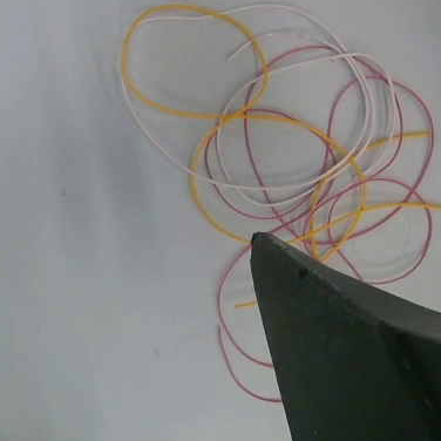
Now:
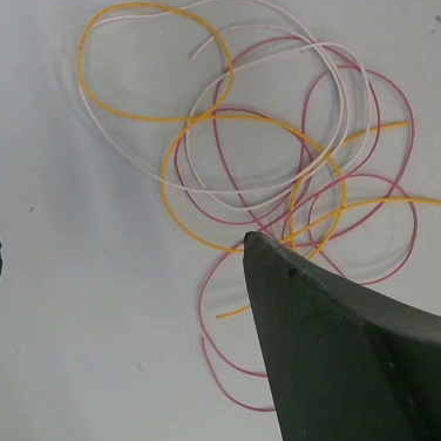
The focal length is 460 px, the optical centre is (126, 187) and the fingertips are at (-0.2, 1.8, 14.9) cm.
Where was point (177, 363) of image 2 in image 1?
[193, 350]
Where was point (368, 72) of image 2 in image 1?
[395, 83]
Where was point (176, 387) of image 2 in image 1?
[191, 374]
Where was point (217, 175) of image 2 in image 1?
[244, 171]
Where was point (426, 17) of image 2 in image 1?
out of view
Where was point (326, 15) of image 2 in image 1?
[358, 29]
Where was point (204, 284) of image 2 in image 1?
[225, 274]
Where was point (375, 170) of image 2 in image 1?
[395, 176]
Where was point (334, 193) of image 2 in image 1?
[354, 195]
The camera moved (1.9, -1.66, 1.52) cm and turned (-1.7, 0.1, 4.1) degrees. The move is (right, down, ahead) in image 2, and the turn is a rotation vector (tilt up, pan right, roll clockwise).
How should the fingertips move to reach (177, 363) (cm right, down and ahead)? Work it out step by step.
In image 1: (193, 350)
Lens distortion: small
With the camera's turn undone = (193, 350) rotated by (1.7, -0.1, -4.1) degrees = (202, 330)
Shift in y = 330 - 363 = -33 px
Pixels from centre = 330 - 187 = 143 px
Depth = (focal length * move down - pixels from centre * move ahead) / shift = (460 * (-1.66) - 143 * 1.52) / (-33) = (-763.6 - 217.36) / (-33) = -980.96 / (-33) = 29.7 cm
Right of the camera = (x - centre x) * depth / focal length = (177 - 126) * 29.7 / 460 = 3.3 cm
Down from the camera = (y - centre y) * depth / focal length = (363 - 187) * 29.7 / 460 = 11.4 cm
From the fingertips = (right, down, depth) - fingertips = (3.3, 11.4, 29.7) - (-0.2, 1.8, 14.9) = (3.5, 9.6, 14.8) cm
Would closing now pinch that exact spot? no
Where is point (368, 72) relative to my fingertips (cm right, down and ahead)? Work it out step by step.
In image 1: (395, 83)
Lens distortion: small
With the camera's turn undone = (395, 83) rotated by (1.7, -0.1, -4.1) degrees = (387, 50)
Shift in y = 50 - 72 = -22 px
Pixels from centre = 50 - 187 = -137 px
Depth = (focal length * move down - pixels from centre * move ahead) / shift = (460 * (-1.66) - (-137) * 1.52) / (-22) = (-763.6 - (-208.24)) / (-22) = -555.36 / (-22) = 25.2 cm
Right of the camera: about 13.4 cm
Down from the camera: about -6.4 cm
From the fingertips = (right, down, depth) - fingertips = (13.4, -6.4, 25.2) - (-0.2, 1.8, 14.9) = (13.6, -8.2, 10.3) cm
Would closing now pinch that exact spot? no
